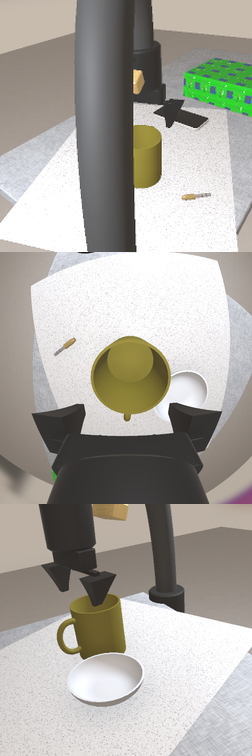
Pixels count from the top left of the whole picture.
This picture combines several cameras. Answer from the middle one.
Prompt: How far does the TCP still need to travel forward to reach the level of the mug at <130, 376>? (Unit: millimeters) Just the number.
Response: 108

